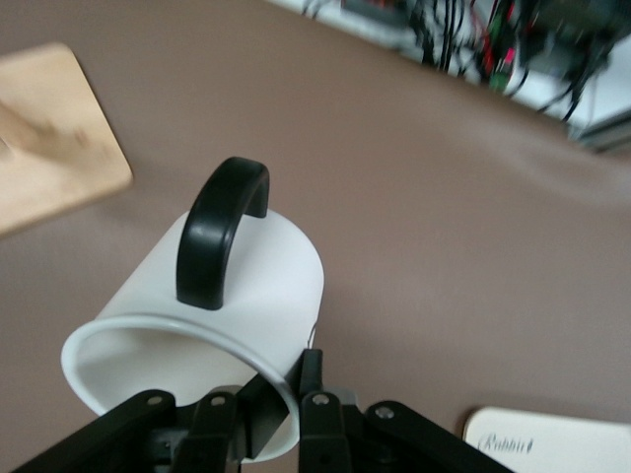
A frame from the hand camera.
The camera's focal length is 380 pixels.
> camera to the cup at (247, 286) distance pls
Estimated at 147 millimeters.
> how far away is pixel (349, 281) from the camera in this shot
About 474 millimeters from the camera.
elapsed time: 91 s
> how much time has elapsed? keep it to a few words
91 seconds
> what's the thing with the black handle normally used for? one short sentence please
it's normally used for drinking things like coffee or tea.
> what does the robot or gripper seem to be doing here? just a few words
gripping a mug by its rim
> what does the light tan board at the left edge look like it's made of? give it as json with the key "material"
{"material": "wood"}
